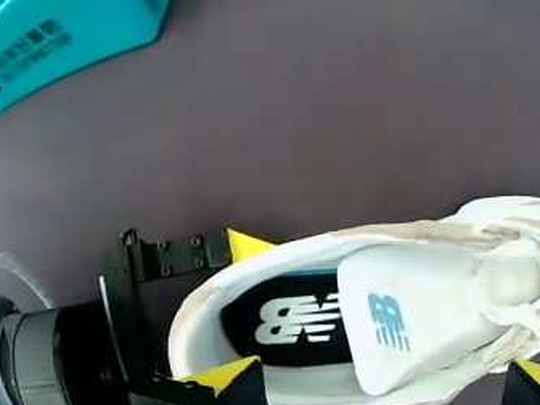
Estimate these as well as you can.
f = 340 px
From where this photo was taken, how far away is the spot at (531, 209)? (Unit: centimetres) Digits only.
14.9

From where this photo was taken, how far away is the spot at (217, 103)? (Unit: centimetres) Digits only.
26.9

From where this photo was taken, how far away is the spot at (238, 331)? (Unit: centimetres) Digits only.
19.3

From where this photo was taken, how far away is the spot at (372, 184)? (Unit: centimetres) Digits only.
23.1

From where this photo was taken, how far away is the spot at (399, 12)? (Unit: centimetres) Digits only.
25.3

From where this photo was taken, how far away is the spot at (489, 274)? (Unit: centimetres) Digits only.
12.9

